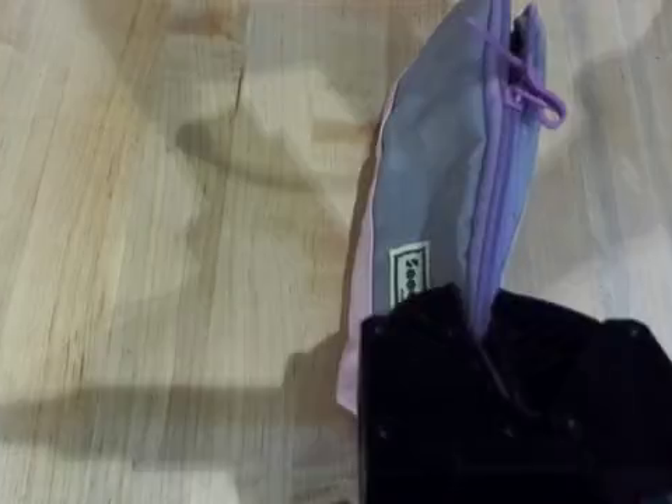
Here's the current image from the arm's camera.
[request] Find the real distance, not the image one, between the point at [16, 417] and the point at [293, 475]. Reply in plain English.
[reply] Close to 12.6 centimetres.
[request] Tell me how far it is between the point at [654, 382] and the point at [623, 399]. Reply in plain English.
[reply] Around 1.4 centimetres, point to point.
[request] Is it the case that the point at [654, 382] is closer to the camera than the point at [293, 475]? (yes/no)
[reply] yes
